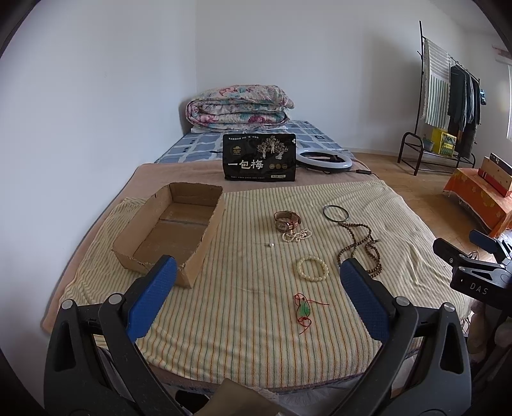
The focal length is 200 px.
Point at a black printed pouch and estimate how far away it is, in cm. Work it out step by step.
Position in the image: (259, 162)
Edges: (222, 157), (295, 158)
Span in pixels = √((295 − 222)² + (158 − 157)²) = 73 px
Real span ≈ 23.4 cm
Distance from the camera = focal length × real span ÷ span in pixels = 200 × 23.4 ÷ 73 = 64.1 cm
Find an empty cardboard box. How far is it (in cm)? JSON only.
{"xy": [170, 230], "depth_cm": 42.2}
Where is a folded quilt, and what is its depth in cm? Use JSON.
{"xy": [238, 107], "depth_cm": 122.9}
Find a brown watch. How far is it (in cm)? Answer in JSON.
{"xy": [287, 220], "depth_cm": 46.5}
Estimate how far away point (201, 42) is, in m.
1.26
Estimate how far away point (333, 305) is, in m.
0.28
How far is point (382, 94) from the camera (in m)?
1.53
